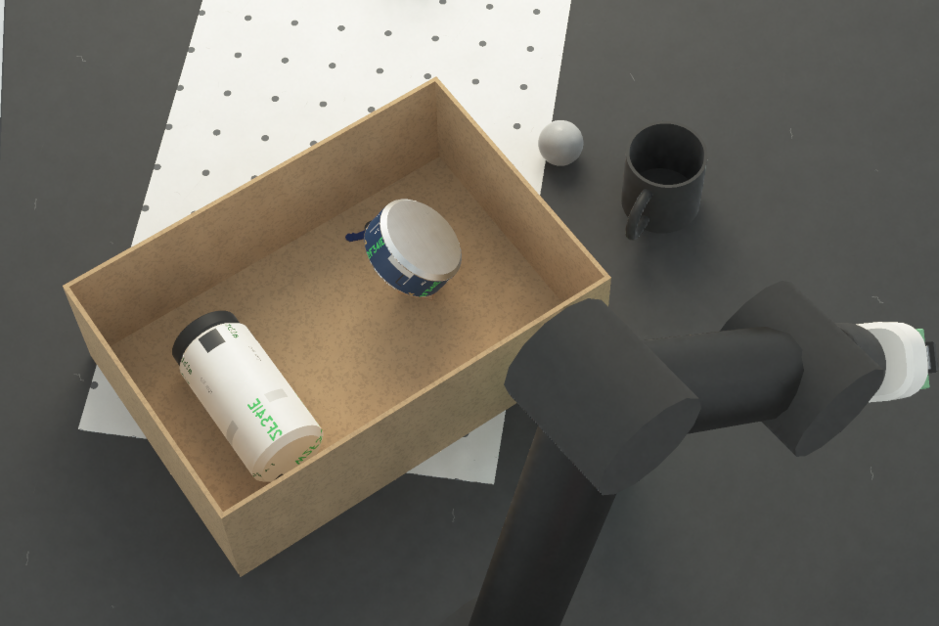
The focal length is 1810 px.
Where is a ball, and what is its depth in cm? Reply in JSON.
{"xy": [560, 143], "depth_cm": 168.7}
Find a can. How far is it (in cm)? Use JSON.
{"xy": [412, 247], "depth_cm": 156.4}
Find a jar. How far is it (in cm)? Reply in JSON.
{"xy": [246, 395], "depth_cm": 152.0}
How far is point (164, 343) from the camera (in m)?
1.626
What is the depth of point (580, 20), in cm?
181.1
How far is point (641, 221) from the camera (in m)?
1.661
